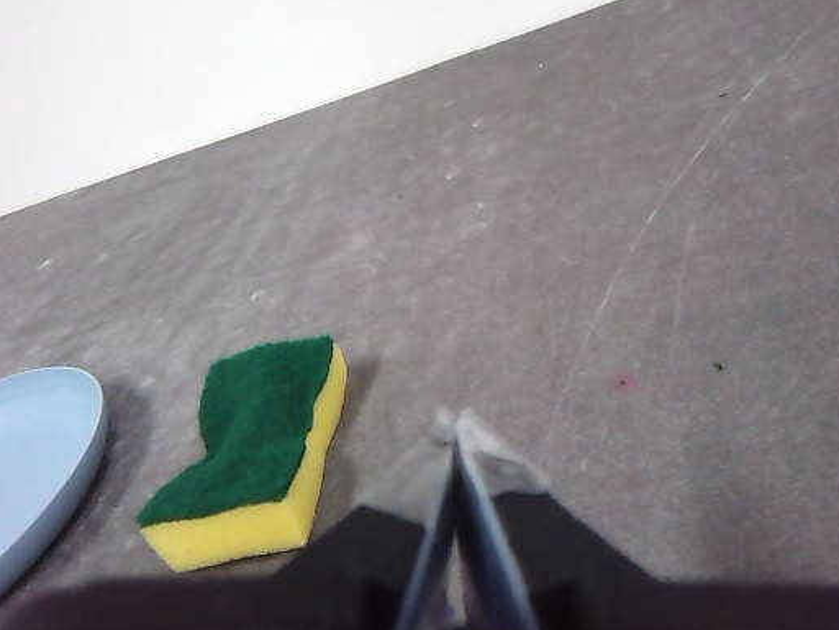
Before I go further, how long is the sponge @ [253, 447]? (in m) 0.110 m.
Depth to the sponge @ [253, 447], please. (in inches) 11.6 in.
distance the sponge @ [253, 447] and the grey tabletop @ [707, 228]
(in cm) 23.2 cm.
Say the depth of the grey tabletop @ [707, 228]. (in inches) 14.2 in.
